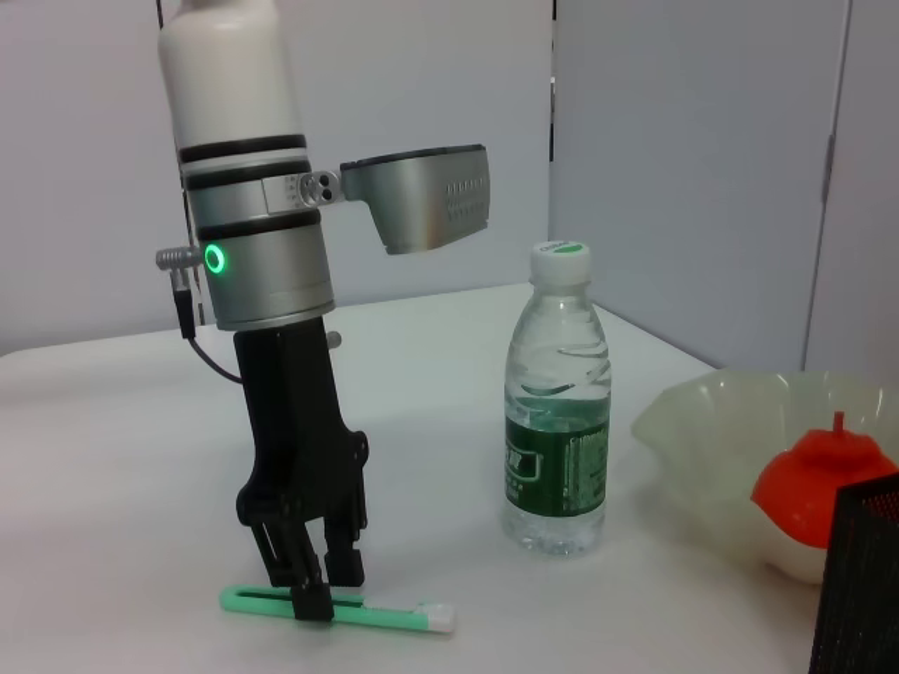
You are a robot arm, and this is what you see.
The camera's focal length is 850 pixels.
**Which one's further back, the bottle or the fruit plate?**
That would be the fruit plate.

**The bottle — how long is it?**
My estimate is 7.1 inches.

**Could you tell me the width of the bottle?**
That'd be about 2.3 inches.

